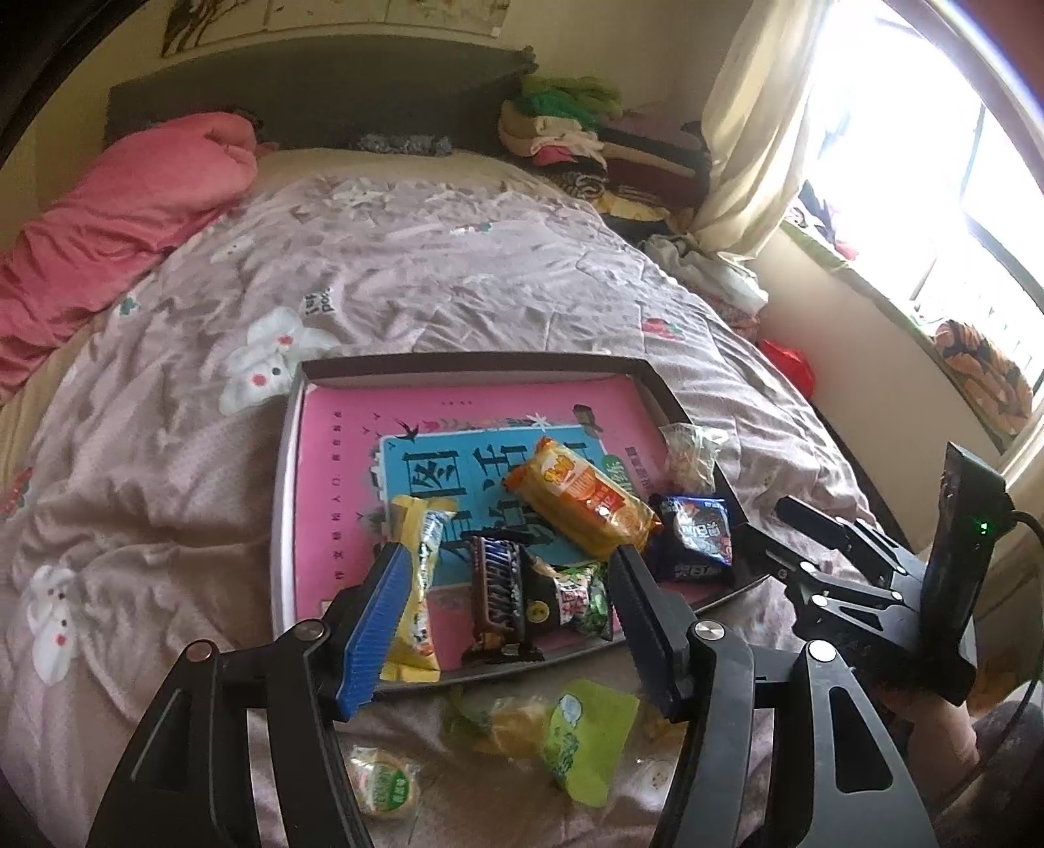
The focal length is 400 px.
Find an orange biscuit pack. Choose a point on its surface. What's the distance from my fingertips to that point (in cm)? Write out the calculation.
Where the fingertips would meet: pixel (513, 552), depth ≈ 13.1 cm
Orange biscuit pack: pixel (580, 502), depth ≈ 24.4 cm
Forward = object depth - fingertip depth = 24.4 - 13.1 = 11.3 cm
Right of the fingertips ≈ 4.1 cm
Down from the fingertips ≈ -0.1 cm
Distance = √(forward² + right² + down²) = √(11.3² + 4.1² + (-0.1)²) = 12.0 cm
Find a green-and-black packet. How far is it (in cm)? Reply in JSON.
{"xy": [575, 597], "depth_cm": 19.4}
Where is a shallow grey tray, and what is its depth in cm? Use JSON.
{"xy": [281, 522], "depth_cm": 19.7}
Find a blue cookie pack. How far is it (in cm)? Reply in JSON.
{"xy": [695, 537], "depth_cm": 24.1}
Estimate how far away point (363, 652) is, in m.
0.074
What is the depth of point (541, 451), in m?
0.265
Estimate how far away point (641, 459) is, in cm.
31.3
